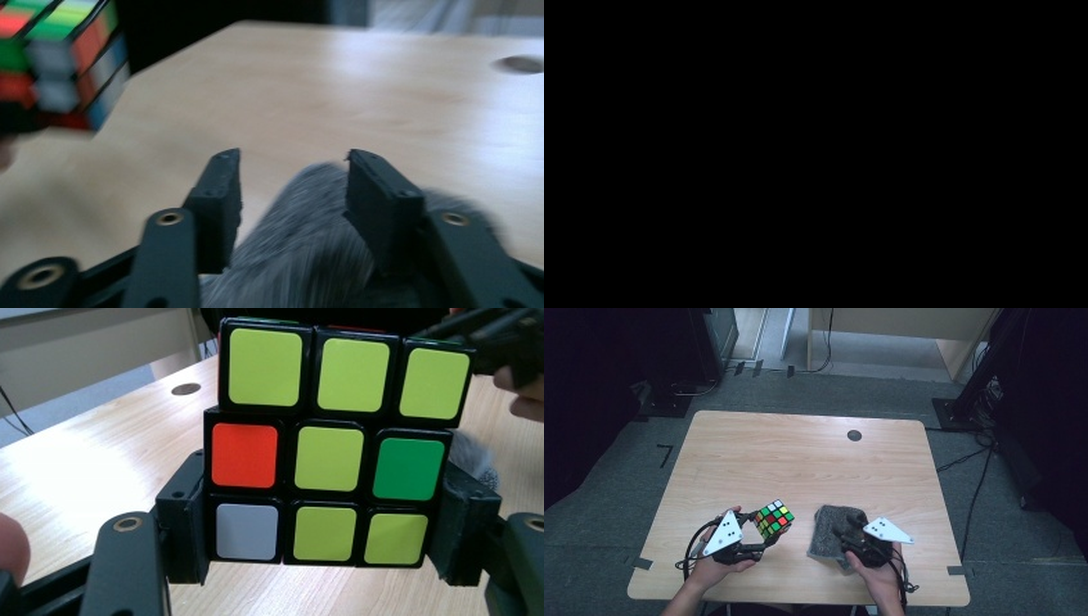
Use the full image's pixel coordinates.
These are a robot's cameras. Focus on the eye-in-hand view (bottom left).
**Question:** Range to the cube at (334,444) in cm?
**Answer:** 8 cm

**Question:** Am I right that the spot at pixel (143,340) is closer to the camera than the spot at pixel (18,316), or not?
**Answer:** nope

**Question:** So how far away from us is the spot at pixel (378,479) in this picture in cm?
**Answer:** 8 cm

**Question:** How far does the spot at pixel (449,416) lie from the point of view of this shot in cm?
**Answer:** 8 cm

**Question:** distance from camera to the spot at pixel (61,562) in cm?
**Answer:** 24 cm

**Question:** Give the depth of the spot at pixel (264,554) relative to the camera. Answer in cm.
**Answer:** 9 cm

**Question:** Has the spot at pixel (512,372) got more than 45 cm of space between it and the camera?
**Answer:** nope

